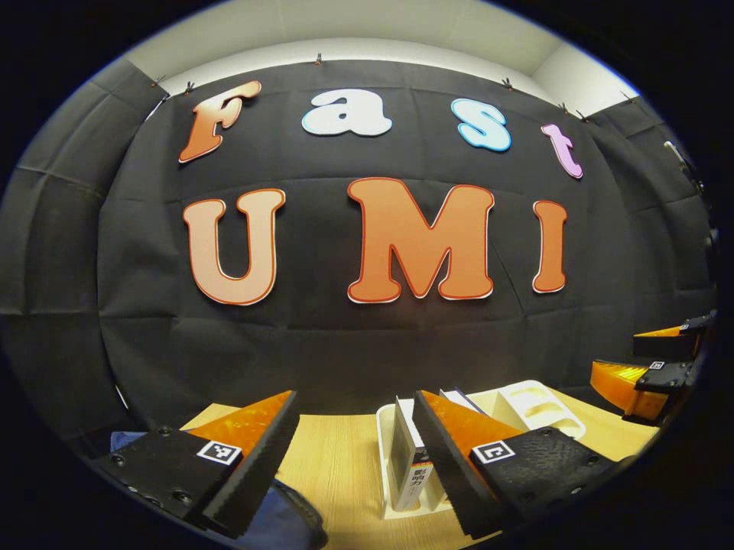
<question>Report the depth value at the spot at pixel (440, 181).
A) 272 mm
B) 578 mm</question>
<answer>B</answer>
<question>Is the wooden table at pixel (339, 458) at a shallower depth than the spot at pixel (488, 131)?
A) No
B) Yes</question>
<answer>B</answer>
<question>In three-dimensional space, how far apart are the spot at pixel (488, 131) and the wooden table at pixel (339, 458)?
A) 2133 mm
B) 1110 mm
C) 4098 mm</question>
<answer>B</answer>
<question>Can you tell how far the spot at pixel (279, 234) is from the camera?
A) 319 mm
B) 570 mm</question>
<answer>B</answer>
